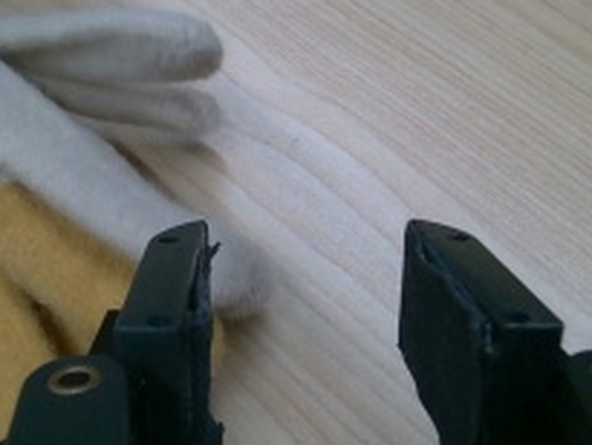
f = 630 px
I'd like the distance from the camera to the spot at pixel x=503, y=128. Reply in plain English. Looking through the camera, the spot at pixel x=503, y=128 is about 21.2cm away.
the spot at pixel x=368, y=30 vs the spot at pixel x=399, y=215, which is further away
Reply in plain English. Of the spot at pixel x=368, y=30 and the spot at pixel x=399, y=215, the one sitting further away is the spot at pixel x=368, y=30.
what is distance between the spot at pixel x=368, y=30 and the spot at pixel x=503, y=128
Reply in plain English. Between the spot at pixel x=368, y=30 and the spot at pixel x=503, y=128, the distance is 6.0cm.
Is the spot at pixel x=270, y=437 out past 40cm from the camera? nope
